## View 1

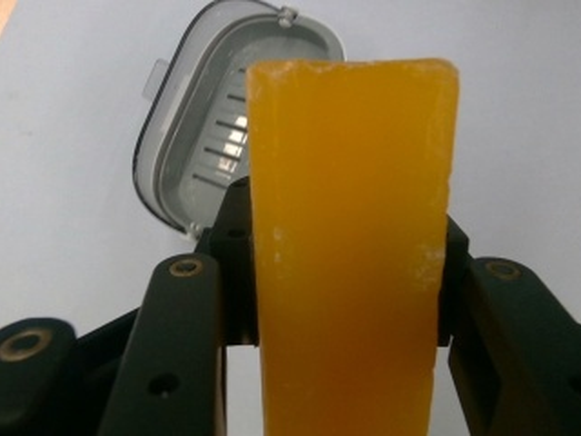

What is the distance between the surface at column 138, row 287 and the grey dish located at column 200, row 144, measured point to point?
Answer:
Approx. 9.9 cm
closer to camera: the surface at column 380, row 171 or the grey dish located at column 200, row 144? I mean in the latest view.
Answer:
The surface at column 380, row 171
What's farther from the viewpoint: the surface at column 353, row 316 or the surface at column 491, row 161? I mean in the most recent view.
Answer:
The surface at column 491, row 161
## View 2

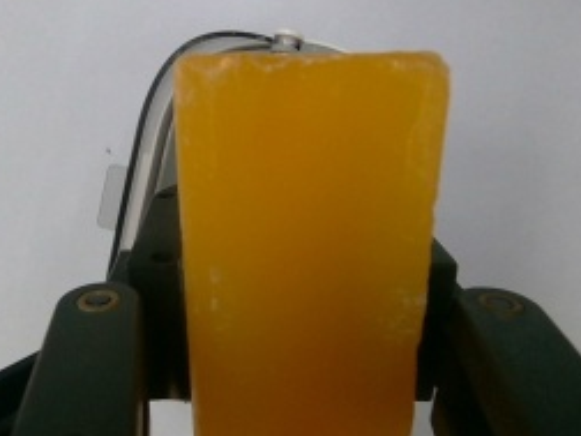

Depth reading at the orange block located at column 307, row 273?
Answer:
Approx. 7.3 cm
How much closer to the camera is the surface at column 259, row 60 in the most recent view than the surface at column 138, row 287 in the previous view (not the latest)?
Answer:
17.9 cm
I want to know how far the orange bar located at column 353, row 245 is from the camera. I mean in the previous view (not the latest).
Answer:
Approx. 7.3 cm
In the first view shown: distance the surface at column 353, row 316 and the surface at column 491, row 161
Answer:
Approx. 19.2 cm
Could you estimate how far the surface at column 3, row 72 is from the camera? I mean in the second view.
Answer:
Approx. 21.9 cm
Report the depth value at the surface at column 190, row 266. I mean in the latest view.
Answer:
Approx. 7.3 cm
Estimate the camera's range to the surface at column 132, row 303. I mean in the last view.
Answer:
Approx. 7.4 cm
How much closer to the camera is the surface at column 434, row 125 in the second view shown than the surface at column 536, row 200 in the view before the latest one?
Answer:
15.1 cm
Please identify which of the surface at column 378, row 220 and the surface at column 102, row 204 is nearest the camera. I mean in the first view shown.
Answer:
The surface at column 378, row 220
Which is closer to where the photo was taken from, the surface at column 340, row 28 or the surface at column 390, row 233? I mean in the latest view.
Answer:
The surface at column 390, row 233
